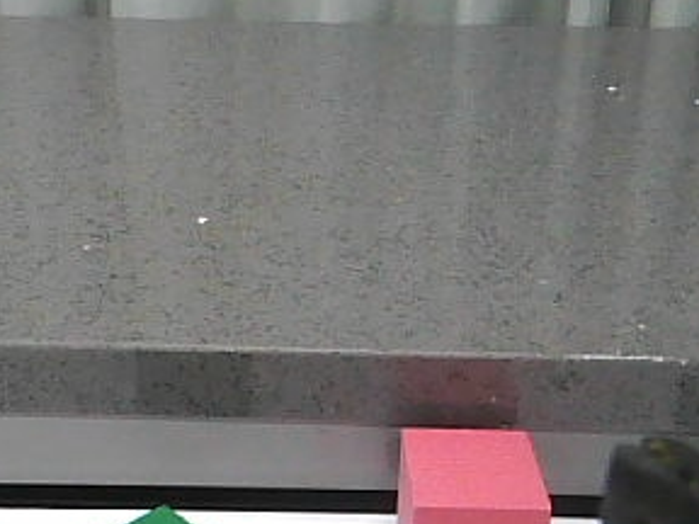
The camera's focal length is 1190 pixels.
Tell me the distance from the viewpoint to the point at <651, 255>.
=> 68.0 cm.
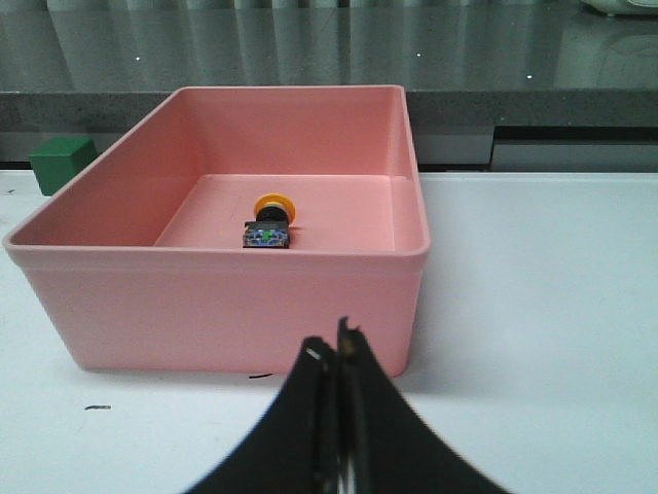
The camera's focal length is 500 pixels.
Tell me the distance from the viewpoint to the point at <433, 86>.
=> 55.0 cm.
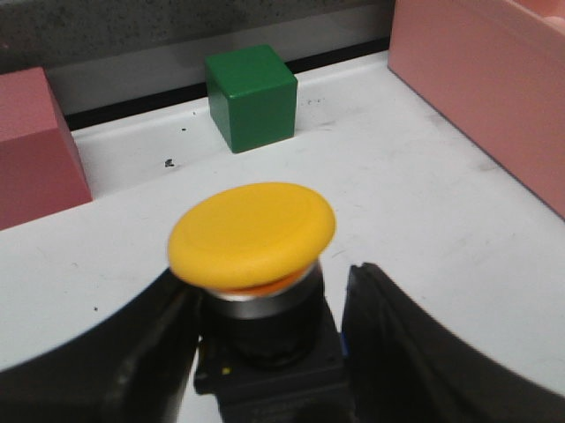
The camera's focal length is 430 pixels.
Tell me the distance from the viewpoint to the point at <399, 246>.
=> 25.6 cm.
